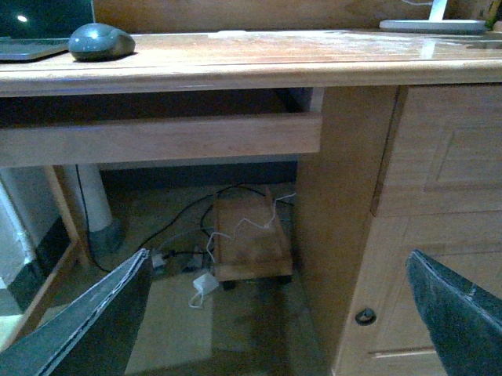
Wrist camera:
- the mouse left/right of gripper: Left
